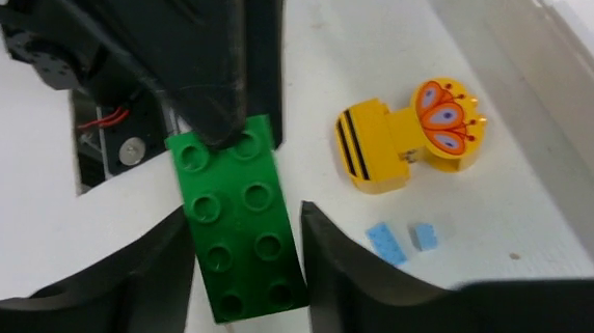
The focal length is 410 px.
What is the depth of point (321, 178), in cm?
33.0
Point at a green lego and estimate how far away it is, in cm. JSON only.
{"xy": [231, 187], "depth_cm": 12.6}
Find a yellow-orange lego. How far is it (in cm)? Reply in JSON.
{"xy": [440, 130], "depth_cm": 27.7}
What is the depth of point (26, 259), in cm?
41.6
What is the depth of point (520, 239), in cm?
26.5
